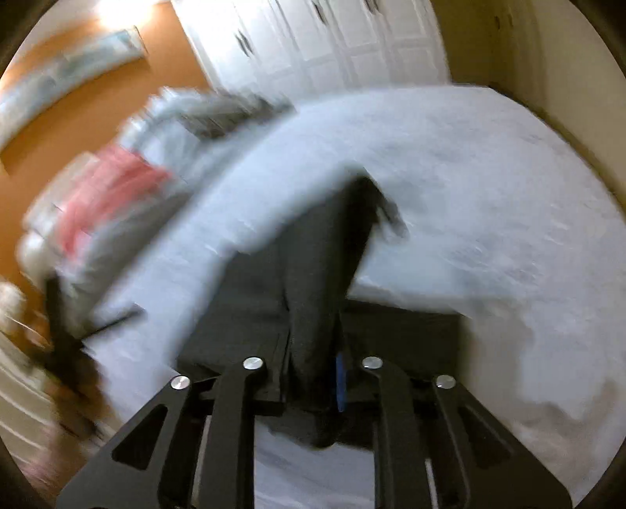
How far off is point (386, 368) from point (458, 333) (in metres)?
0.197

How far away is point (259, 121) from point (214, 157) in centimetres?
40.0

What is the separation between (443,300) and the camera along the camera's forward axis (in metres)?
0.247

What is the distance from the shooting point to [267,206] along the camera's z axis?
54.2cm

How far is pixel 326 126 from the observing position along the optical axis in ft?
2.758

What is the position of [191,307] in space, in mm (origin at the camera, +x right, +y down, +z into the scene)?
(-214, 94, 387)

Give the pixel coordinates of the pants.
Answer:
(313, 297)

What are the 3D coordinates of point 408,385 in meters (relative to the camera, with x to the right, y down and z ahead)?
(0.031, 0.042, 0.064)

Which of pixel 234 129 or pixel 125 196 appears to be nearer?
pixel 125 196

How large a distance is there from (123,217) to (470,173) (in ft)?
3.059

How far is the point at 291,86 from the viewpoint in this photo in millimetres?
1851

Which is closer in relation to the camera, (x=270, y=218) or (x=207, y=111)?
(x=270, y=218)

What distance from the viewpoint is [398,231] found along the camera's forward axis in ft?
1.144

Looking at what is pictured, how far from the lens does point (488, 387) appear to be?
161 millimetres

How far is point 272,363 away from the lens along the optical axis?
8.2cm

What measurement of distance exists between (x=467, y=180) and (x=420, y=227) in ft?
0.545

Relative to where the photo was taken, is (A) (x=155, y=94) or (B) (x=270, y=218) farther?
(A) (x=155, y=94)

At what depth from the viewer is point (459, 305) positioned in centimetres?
23.4
